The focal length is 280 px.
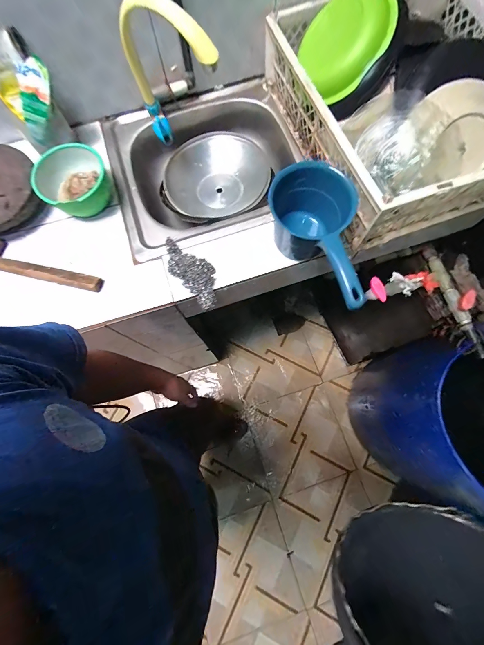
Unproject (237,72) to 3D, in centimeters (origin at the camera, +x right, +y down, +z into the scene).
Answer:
(-1.1, -58.9, 66.7)

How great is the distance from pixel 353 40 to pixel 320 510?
1517mm

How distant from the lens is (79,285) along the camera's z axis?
0.539 m

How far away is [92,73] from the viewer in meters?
0.533

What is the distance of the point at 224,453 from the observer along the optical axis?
4.303 ft

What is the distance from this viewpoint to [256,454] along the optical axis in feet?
4.298

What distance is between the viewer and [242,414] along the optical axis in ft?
4.459

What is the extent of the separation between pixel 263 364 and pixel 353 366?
0.446 m

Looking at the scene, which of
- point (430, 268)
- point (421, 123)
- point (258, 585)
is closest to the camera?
point (421, 123)

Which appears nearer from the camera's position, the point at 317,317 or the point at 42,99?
the point at 42,99

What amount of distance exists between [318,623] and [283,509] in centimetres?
41.0

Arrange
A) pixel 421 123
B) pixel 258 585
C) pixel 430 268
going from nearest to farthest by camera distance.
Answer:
pixel 421 123 < pixel 430 268 < pixel 258 585

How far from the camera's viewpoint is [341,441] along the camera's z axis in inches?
50.70

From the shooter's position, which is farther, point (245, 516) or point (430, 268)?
point (245, 516)

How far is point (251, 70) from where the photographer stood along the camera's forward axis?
0.671 meters

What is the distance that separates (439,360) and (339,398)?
0.726 meters

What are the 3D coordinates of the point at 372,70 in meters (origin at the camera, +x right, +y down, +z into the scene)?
(0.230, -0.443, 0.498)

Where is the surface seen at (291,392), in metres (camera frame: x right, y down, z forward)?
(0.240, 0.342, 1.380)

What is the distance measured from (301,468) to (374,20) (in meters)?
1.420

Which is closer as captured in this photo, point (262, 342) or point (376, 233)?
point (376, 233)

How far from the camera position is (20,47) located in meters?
0.457

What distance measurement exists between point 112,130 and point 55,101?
10.9cm

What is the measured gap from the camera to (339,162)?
0.521m
